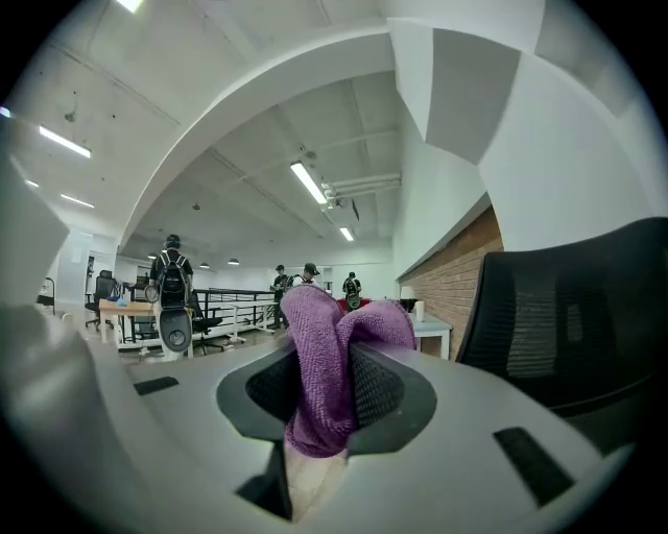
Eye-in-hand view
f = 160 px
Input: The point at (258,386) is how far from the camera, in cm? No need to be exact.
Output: approx. 6cm
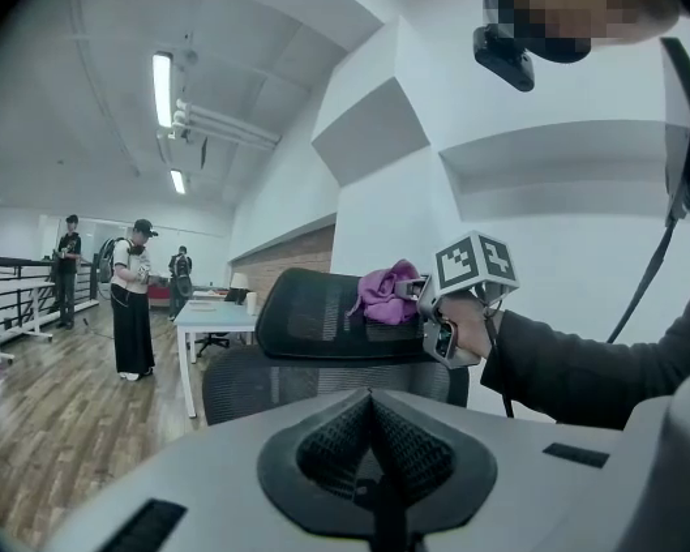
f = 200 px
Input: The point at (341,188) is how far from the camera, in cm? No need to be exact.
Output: approx. 79cm
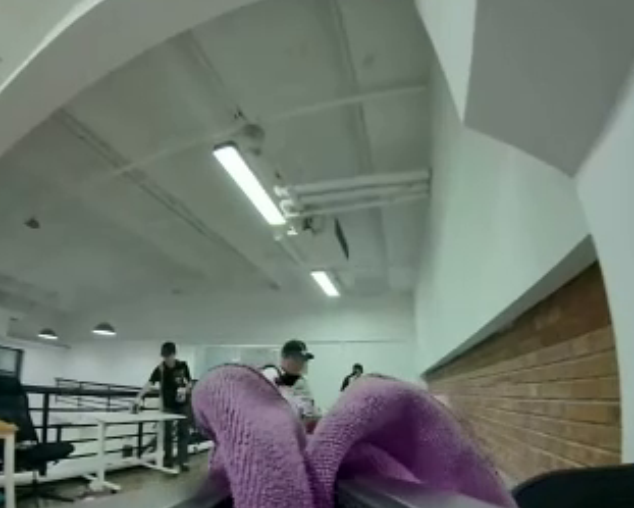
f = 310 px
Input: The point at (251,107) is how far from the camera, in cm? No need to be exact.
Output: approx. 240cm
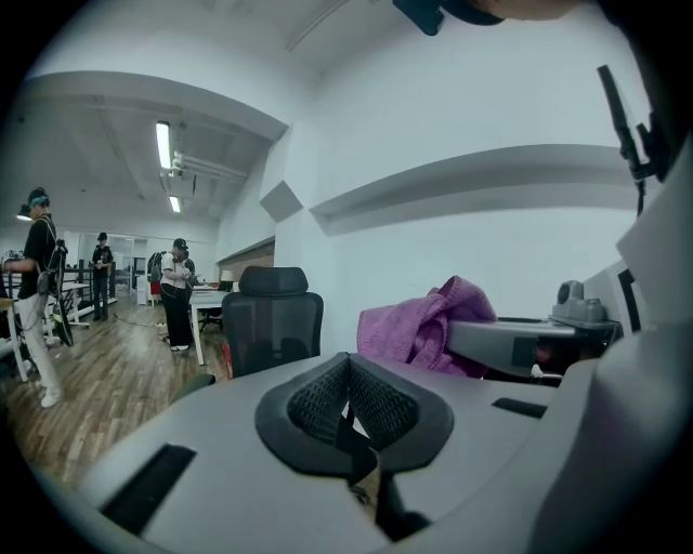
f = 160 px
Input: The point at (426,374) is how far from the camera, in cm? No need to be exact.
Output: approx. 7cm
